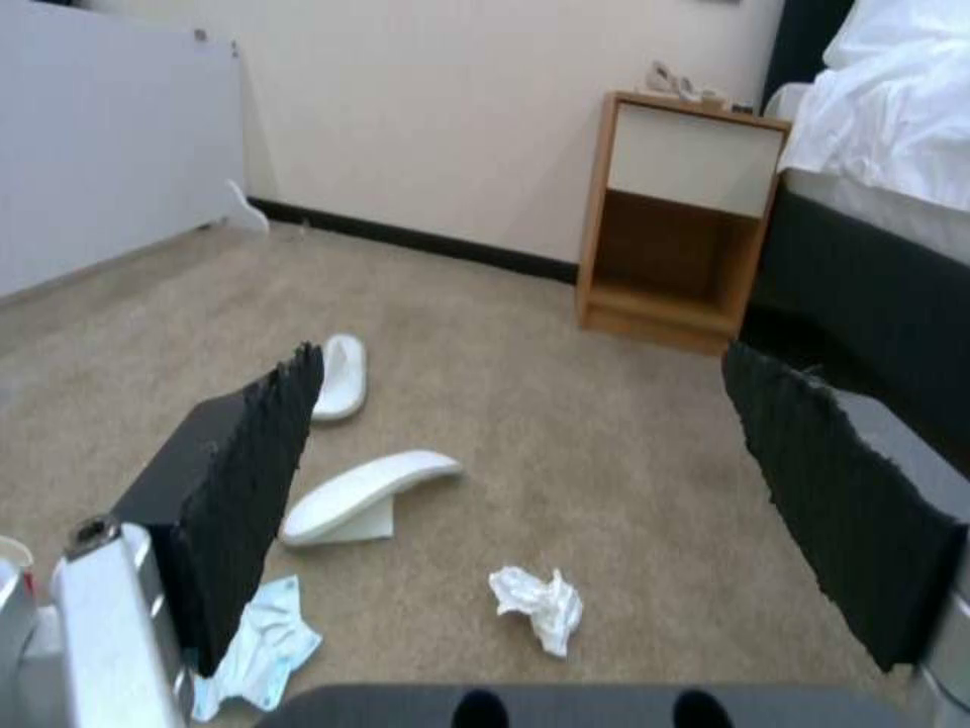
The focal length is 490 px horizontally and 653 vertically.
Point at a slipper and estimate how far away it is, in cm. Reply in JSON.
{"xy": [365, 491], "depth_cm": 62.6}
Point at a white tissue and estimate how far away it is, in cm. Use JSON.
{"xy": [538, 605], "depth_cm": 54.9}
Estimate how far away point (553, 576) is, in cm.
62.1
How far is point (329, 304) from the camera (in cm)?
119.2
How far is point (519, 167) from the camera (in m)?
1.520
